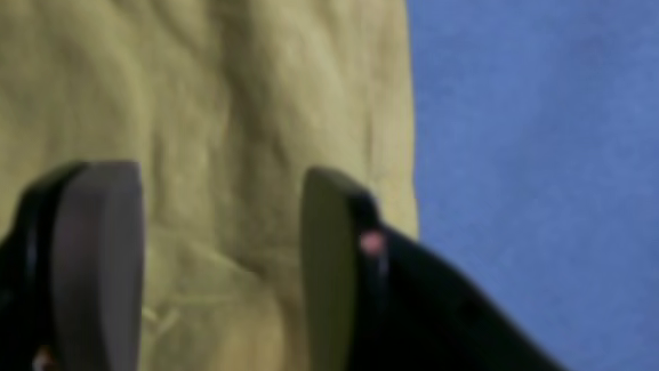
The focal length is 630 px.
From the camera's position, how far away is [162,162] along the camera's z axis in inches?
7.72

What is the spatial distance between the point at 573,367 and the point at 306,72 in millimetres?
128

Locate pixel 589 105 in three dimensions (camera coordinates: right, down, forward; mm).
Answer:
(85, -26, 232)

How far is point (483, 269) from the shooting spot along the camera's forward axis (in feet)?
0.70

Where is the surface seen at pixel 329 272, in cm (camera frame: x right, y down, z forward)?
(0.0, 1.3, 9.7)

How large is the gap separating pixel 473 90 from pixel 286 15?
6.7cm

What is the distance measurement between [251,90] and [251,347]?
0.272ft

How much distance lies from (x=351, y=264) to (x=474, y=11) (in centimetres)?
16.5

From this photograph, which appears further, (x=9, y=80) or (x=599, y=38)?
(x=599, y=38)

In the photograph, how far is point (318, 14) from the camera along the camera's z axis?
217mm

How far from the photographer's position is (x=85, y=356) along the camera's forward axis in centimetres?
8.2

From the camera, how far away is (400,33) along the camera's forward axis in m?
0.22

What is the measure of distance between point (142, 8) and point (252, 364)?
0.396 feet

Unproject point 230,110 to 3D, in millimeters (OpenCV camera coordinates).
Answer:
(-33, -24, 204)

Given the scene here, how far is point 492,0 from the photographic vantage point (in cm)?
23.1

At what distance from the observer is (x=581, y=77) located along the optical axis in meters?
0.23

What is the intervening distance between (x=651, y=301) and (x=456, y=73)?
98 millimetres

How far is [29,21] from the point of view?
7.64 inches

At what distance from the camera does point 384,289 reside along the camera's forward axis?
0.08 m
